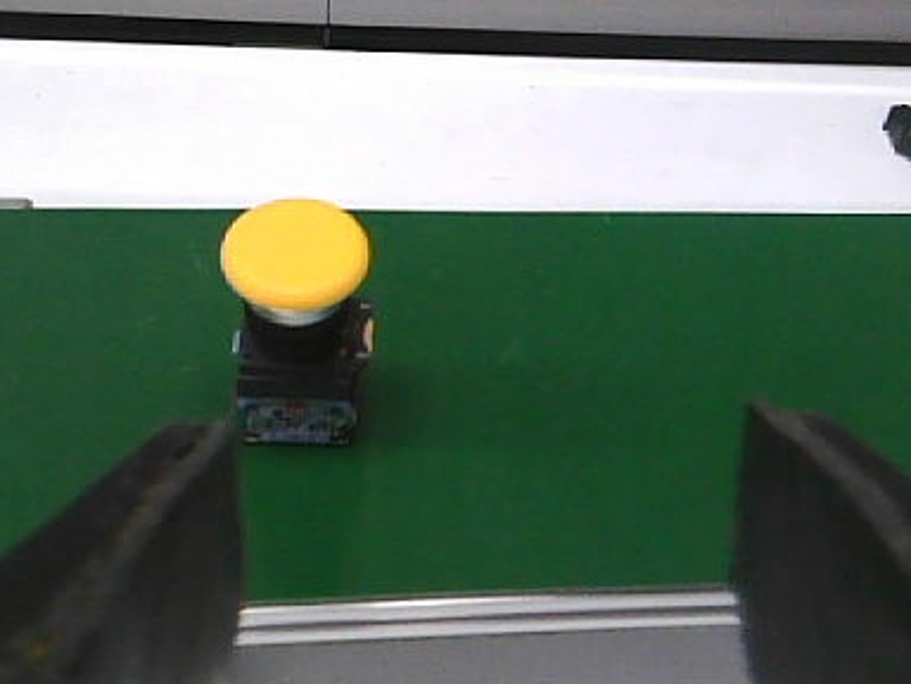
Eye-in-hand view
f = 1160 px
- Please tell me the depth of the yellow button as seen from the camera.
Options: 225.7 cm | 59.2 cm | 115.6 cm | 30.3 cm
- 30.3 cm
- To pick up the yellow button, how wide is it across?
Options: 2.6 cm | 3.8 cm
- 3.8 cm
